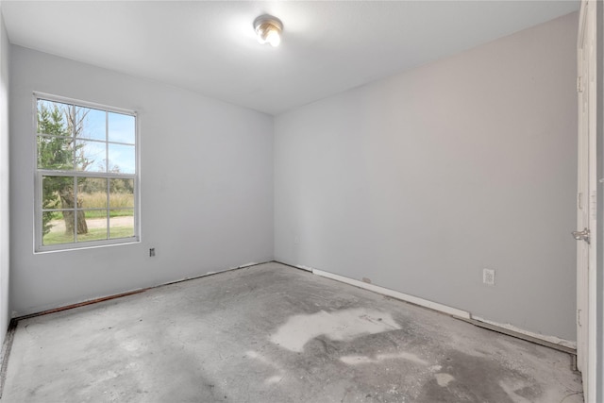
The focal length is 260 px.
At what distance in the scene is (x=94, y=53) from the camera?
2650 mm

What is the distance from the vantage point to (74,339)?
2156mm

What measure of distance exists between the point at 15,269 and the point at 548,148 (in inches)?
190

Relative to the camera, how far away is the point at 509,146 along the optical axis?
7.55ft

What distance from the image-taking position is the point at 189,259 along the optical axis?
368 cm

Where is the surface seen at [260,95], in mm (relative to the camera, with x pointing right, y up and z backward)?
(-595, 1498, -3748)

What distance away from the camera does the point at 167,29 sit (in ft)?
7.43

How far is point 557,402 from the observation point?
4.90 ft

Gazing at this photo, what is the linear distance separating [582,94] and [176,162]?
13.0 feet

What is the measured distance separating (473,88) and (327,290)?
265 centimetres

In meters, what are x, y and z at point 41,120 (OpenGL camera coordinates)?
(-2.66, 0.83, -2.69)

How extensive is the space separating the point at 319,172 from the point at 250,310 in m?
2.12

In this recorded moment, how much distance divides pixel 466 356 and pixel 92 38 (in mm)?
4067

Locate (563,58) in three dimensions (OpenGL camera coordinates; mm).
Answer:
(2037, 1116, -2057)

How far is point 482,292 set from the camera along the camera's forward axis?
2.44 meters

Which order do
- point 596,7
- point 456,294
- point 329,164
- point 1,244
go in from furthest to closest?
1. point 329,164
2. point 456,294
3. point 1,244
4. point 596,7

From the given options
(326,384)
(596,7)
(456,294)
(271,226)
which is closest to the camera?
(596,7)

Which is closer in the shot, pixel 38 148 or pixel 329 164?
pixel 38 148

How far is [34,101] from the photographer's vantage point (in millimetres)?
2611

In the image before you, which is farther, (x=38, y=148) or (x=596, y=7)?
(x=38, y=148)

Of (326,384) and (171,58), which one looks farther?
(171,58)

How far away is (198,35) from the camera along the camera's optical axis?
2.34m

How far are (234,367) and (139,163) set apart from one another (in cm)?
266
